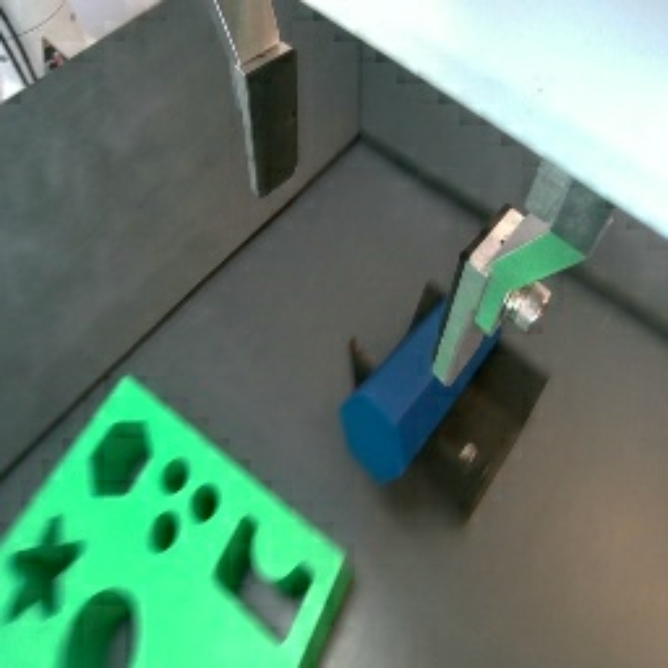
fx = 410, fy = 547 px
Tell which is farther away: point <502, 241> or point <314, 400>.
Point <314, 400>
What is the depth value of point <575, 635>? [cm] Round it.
27 cm
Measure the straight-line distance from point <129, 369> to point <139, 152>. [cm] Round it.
17 cm
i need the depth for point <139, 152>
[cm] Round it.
43 cm
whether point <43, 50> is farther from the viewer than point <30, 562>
Yes
